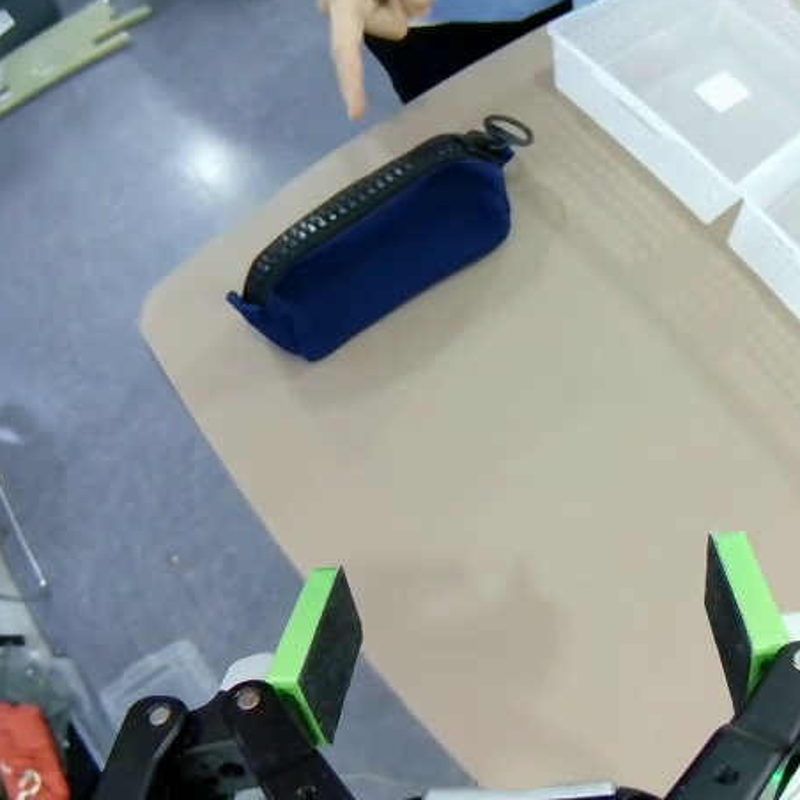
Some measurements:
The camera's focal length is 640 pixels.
The length of the navy-blue pouch at pixel x=413, y=223 is about 21.2 cm.
The navy-blue pouch at pixel x=413, y=223 sits 44.4 cm from the camera.
The range from the camera to the zipper at pixel x=377, y=188 is 40.8 cm.
